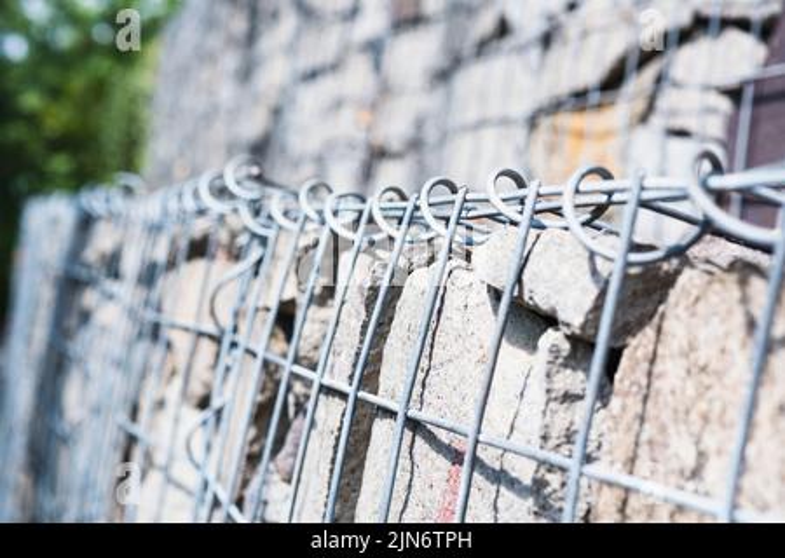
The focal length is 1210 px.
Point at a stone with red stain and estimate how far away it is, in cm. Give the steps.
Position in the image: (452, 396)
Endpoints: (452, 518), (494, 293)
Apparent size = sqrt((494 - 452)^2 + (518 - 293)^2) = 229 px
Real size: about 9.8 cm
Distance = focal length * real size / apparent size = 1210 * 9.8 / 229 = 51.8 cm
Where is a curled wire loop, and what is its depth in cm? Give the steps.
Position in the image: (604, 248)
Endpoints: (562, 197), (681, 253)
Apparent size = sqrt((681 - 562)^2 + (253 - 197)^2) = 132 px
Real size: about 4.8 cm
Distance = focal length * real size / apparent size = 1210 * 4.8 / 132 = 44.0 cm
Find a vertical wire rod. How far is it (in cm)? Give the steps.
Position in the image: (600, 351)
Endpoints: (566, 522), (639, 176)
Apparent size = sqrt((639 - 566)^2 + (522 - 176)^2) = 354 px
Real size: about 12.8 cm
Distance = focal length * real size / apparent size = 1210 * 12.8 / 354 = 43.8 cm
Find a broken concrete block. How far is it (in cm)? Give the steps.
Position in the image: (337, 403)
Endpoints: (320, 518), (382, 253)
Apparent size = sqrt((382 - 320)^2 + (518 - 253)^2) = 272 px
Real size: about 13.3 cm
Distance = focal length * real size / apparent size = 1210 * 13.3 / 272 = 59.2 cm
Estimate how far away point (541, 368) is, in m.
0.49
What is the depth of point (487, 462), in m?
0.51
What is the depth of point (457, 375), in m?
0.52
